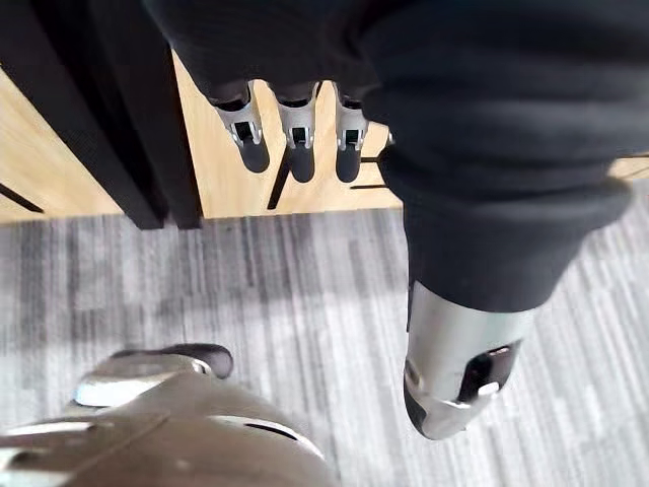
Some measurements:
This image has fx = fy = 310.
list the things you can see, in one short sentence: there are black and silver robot fingers, a shiny metallic part, light wood panels, dark upright bars and a grey streaked floor.
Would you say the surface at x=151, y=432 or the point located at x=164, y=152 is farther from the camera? the point located at x=164, y=152
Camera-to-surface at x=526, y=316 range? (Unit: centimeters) 7.9 cm
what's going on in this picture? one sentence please a robot hand with a black covering and silver fingertips is seen close up, with light wood panels and a streaky grey floor behind it.
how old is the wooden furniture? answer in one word unknown
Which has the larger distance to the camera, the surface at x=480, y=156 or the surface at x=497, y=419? the surface at x=497, y=419
